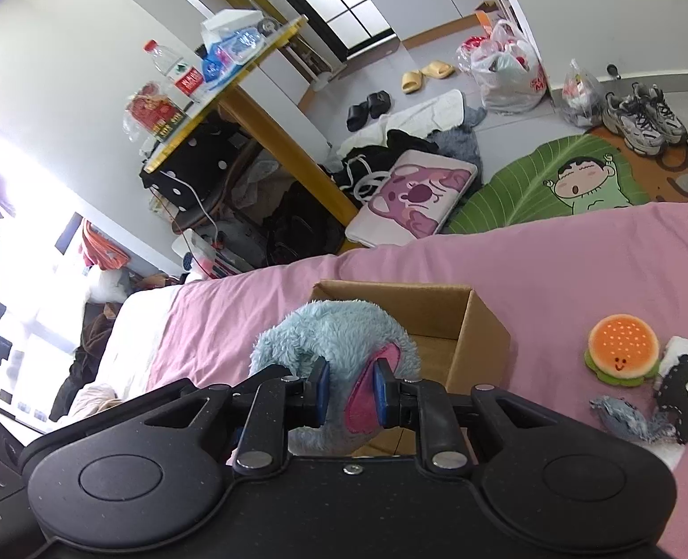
Prompt: Quick check: how far is the plush toy at [330, 329] from the cardboard box at [468, 329]?
Response: 8.8 centimeters

Prompt: Using depth, how far is the bedsheet at [544, 267] from the pink inner ear at [366, 400]?
Response: 22.0 centimeters

Prompt: Is the burger-shaped plush at [622, 354] further away from the camera than the pink inner ear at [366, 400]?
Response: Yes

Prompt: does the spot at pixel [586, 315] sit closer to the lens than the plush toy at [330, 329] does
Response: No

Prompt: From where the camera is, is the bedsheet at [544, 267] the more distant one compared to the spot at pixel [530, 423]?
Response: Yes

